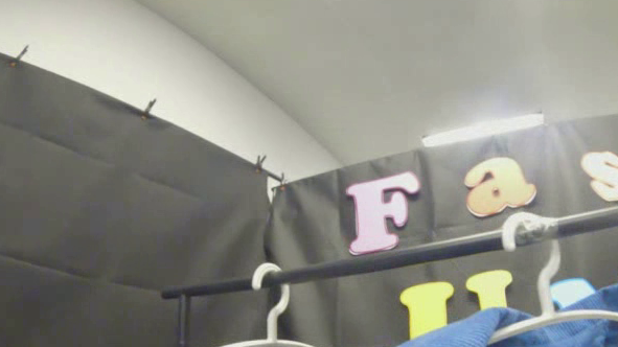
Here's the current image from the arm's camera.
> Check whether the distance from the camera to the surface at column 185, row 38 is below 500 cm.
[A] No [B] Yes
[B] Yes
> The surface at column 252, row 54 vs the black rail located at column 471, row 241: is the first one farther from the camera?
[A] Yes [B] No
[A] Yes
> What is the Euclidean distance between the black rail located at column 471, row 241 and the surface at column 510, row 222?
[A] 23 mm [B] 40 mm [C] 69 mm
[B] 40 mm
